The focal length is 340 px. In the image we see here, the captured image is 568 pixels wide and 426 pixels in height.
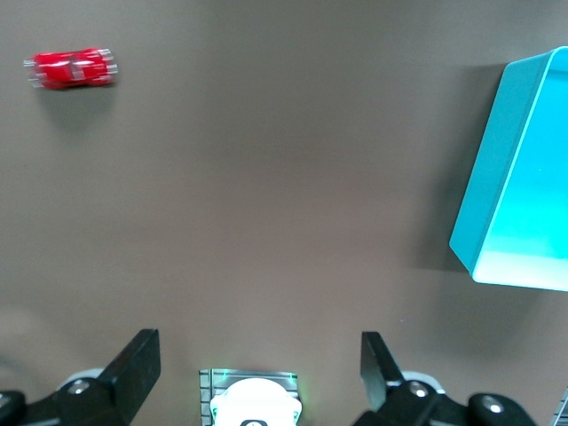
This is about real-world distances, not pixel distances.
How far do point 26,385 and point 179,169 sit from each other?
572mm

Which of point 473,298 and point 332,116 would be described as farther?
point 473,298

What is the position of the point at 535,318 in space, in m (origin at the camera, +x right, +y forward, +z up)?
(0.481, 0.656, -0.200)

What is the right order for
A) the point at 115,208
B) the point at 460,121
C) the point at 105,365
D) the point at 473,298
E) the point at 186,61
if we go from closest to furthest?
the point at 186,61
the point at 460,121
the point at 115,208
the point at 473,298
the point at 105,365

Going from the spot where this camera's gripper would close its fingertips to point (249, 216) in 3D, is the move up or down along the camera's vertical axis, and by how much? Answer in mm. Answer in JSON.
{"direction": "up", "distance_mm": 57}

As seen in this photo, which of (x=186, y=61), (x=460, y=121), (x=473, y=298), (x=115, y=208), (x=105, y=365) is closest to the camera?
(x=186, y=61)

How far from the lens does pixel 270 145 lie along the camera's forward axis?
53.3 cm

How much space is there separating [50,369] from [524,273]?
889mm

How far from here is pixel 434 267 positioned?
24.14 inches

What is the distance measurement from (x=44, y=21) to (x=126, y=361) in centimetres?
55.2

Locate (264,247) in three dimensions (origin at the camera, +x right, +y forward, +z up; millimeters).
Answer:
(-38, 594, -56)

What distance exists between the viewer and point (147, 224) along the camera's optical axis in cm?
57.6

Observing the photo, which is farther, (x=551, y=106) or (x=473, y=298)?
(x=473, y=298)

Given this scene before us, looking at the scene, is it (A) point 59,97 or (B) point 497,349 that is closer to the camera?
(A) point 59,97

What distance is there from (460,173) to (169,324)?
581 mm

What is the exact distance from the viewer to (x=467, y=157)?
0.545 meters

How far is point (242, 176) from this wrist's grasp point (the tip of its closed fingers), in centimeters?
40.9

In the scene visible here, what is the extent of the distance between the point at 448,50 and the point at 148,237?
55.2 cm

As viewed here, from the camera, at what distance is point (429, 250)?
60.2 centimetres

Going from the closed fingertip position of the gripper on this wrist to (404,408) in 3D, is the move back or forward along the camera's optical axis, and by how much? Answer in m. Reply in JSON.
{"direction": "back", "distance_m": 0.069}

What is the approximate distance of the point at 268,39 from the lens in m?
0.482

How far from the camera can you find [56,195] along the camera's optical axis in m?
0.556

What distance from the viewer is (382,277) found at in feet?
2.030

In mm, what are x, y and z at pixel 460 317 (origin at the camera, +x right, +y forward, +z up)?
(333, 652, -197)

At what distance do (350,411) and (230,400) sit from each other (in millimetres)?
263

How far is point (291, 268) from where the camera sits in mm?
609

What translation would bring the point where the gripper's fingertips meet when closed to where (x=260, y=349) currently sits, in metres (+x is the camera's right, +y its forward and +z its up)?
(-0.039, 0.506, -0.204)
